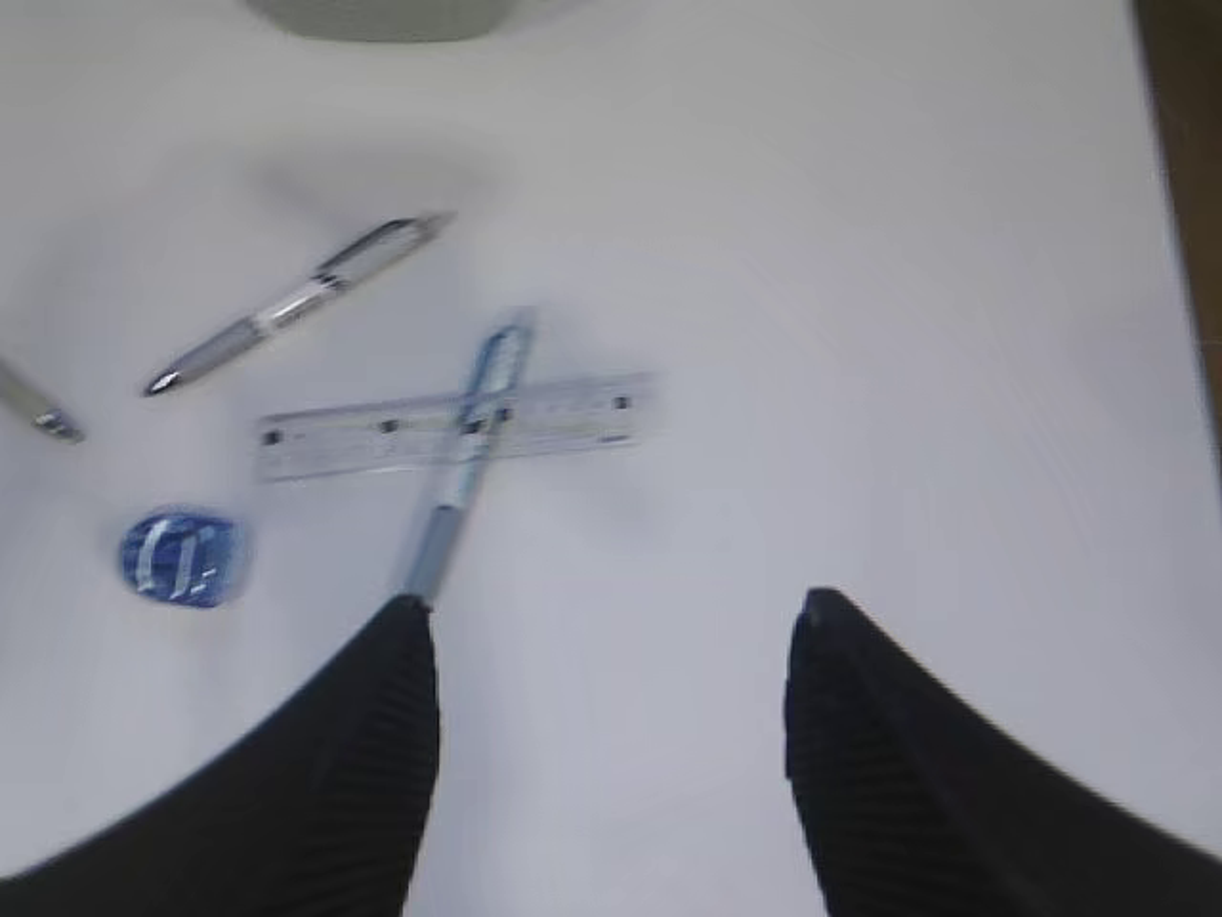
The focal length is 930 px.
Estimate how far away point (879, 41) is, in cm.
44.4
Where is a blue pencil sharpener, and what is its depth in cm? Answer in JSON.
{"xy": [180, 554], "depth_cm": 37.1}
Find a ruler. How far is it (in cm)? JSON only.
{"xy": [579, 415], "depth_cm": 40.0}
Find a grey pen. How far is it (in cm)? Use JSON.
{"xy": [396, 237], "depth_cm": 40.9}
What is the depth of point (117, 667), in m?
0.38
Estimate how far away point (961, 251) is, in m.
0.43
